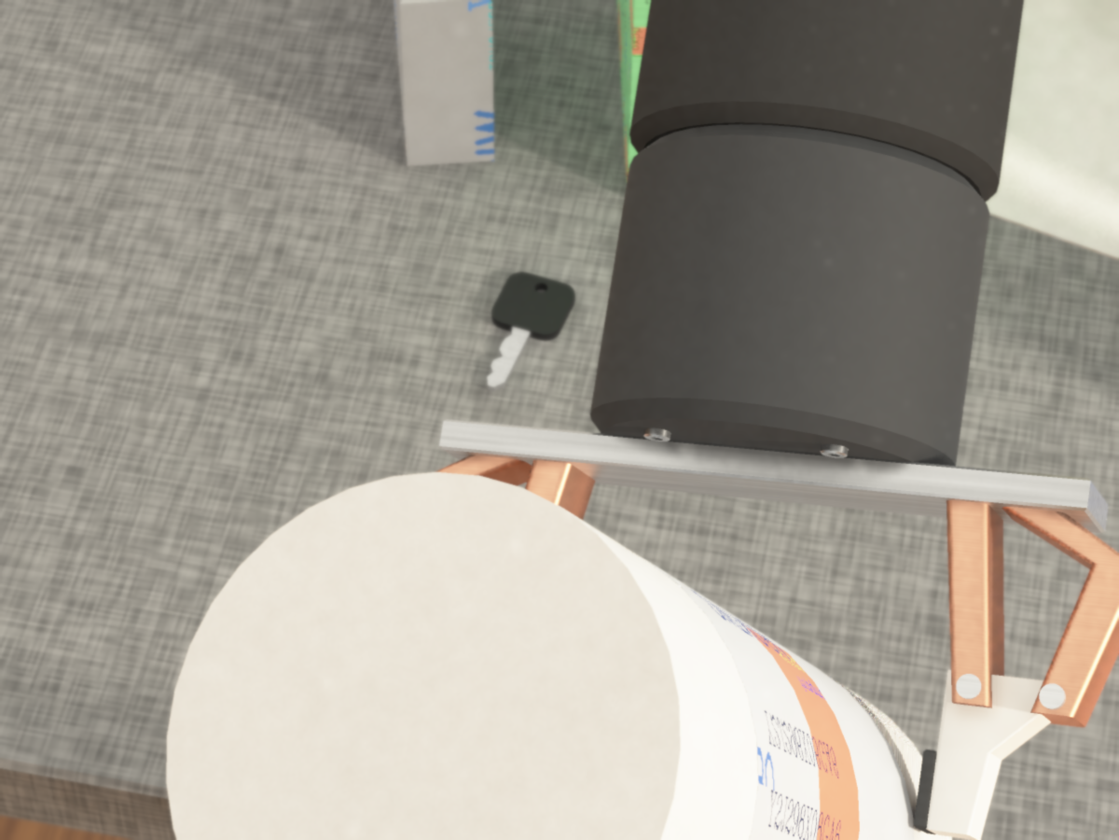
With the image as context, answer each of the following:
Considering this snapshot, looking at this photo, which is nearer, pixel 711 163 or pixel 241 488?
pixel 711 163

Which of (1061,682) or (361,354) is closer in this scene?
(1061,682)

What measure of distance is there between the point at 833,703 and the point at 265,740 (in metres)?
0.126

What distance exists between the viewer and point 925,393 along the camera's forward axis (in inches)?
21.10

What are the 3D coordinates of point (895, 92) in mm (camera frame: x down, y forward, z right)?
(-59, 536, 61)

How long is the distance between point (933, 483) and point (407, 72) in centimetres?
40.5

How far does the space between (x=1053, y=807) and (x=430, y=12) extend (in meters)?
0.300

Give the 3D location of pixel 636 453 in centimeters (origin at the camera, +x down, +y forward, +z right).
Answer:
(0.6, 55.5, 1.4)

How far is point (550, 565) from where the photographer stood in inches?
15.96

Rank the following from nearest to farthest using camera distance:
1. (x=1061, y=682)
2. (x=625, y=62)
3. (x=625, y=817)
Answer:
(x=625, y=817) → (x=1061, y=682) → (x=625, y=62)

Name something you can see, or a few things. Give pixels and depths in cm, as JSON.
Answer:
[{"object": "key", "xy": [527, 318], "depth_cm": 89.2}]

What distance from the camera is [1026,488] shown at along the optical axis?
20.85 inches

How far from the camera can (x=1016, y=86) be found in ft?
3.154

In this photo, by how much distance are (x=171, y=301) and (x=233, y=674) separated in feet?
1.620

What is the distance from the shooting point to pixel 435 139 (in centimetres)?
92.8

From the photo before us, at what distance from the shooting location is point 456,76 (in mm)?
908

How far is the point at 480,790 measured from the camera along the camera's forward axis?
401 millimetres

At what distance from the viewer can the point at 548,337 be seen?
2.919ft
